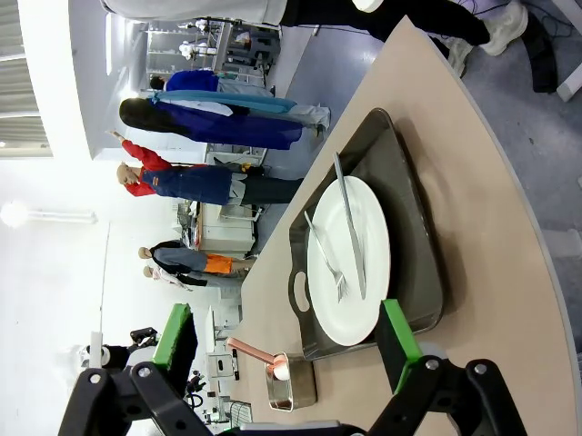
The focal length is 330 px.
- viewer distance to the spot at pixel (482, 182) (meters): 0.28
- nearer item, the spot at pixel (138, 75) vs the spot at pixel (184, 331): spot at pixel (184, 331)
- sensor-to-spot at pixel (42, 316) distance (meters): 3.81
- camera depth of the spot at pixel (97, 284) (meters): 4.41
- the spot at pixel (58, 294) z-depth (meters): 4.07
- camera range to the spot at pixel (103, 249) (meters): 4.69
